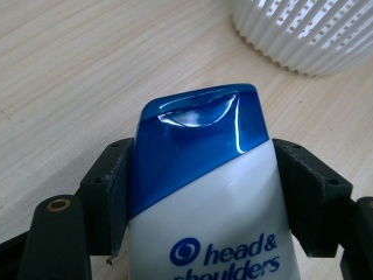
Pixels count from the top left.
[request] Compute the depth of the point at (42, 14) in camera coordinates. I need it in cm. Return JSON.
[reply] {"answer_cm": 16.6}
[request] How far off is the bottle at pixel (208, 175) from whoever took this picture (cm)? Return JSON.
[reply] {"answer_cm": 7.4}
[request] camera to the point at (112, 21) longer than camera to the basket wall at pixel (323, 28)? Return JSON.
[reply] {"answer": true}
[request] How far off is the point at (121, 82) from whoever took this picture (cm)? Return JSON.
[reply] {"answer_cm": 16.0}
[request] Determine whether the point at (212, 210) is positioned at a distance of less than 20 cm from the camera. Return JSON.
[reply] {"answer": true}
